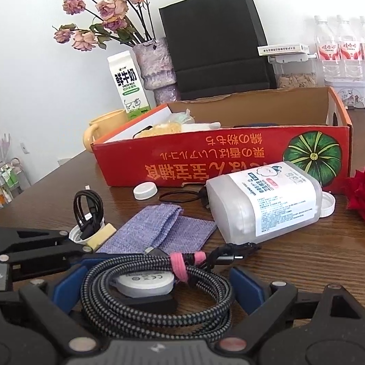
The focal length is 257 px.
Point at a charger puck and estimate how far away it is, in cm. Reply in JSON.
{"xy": [143, 284], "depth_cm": 14.5}
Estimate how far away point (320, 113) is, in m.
0.350
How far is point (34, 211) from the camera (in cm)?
41.2
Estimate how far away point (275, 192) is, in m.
0.176
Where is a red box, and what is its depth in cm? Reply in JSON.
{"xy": [227, 163], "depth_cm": 26.1}
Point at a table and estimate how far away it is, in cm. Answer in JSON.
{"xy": [347, 270], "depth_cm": 14.2}
